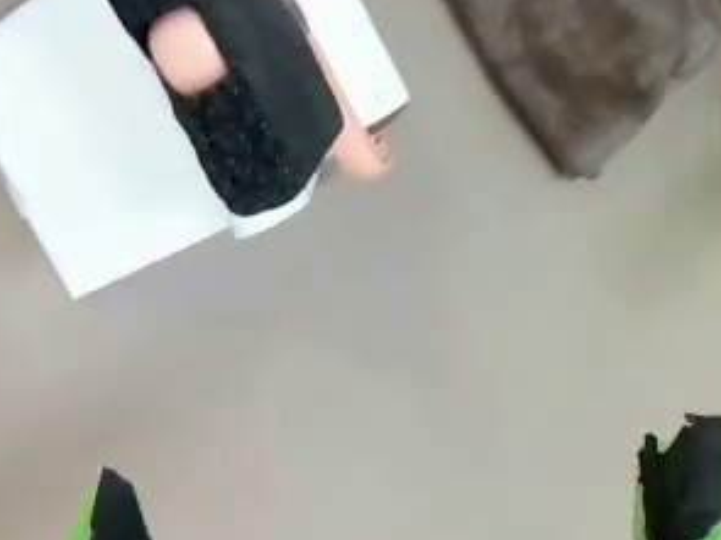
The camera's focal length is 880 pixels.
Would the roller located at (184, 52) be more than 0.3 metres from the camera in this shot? no
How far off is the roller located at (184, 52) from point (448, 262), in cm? I'd say 23.4 centimetres.
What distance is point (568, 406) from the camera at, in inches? 17.4 inches from the camera.
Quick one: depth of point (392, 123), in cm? I'd estimate 39.7 centimetres.
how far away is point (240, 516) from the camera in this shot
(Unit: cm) It's about 35.8 centimetres away.
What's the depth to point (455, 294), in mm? Estimated at 411 millimetres.
